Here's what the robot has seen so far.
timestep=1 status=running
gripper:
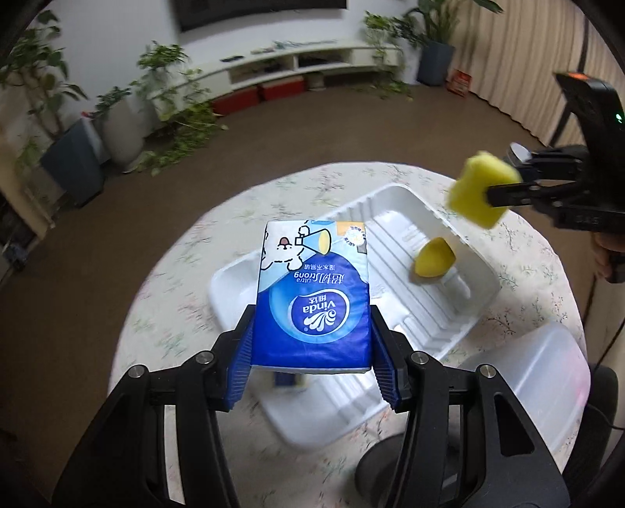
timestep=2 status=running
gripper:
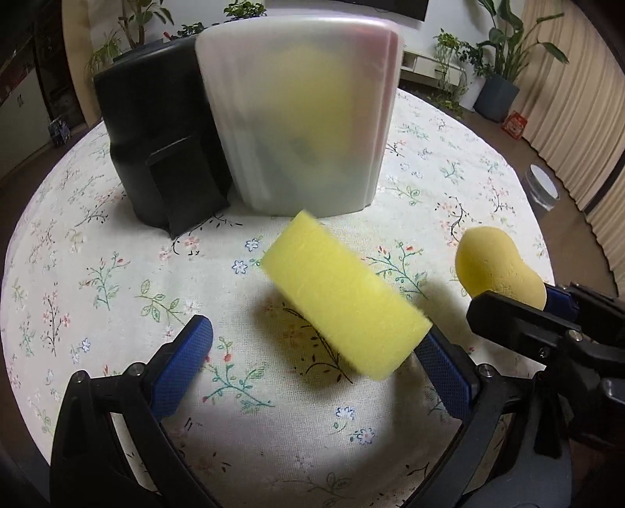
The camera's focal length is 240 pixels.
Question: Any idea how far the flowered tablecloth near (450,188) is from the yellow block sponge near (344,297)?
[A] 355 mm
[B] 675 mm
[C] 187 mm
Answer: C

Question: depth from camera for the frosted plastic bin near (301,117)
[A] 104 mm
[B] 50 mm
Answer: A

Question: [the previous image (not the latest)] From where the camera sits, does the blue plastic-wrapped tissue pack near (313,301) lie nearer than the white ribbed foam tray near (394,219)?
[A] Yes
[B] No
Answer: A

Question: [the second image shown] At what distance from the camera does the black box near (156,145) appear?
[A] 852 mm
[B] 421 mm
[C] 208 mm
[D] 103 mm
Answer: D

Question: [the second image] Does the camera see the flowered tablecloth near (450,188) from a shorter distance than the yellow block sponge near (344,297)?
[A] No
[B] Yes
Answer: A

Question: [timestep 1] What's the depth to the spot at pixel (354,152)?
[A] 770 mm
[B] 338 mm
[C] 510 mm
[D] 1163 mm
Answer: D

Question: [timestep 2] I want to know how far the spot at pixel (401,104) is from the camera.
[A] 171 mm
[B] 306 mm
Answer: B

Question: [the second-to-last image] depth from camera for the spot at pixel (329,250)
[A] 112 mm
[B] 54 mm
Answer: A

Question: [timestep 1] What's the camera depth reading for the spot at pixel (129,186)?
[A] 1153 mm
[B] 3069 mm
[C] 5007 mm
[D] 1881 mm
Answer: A

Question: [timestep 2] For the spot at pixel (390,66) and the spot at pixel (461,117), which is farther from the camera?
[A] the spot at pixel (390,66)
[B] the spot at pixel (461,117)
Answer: B

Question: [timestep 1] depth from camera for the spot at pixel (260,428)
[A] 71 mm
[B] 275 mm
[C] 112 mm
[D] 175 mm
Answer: D

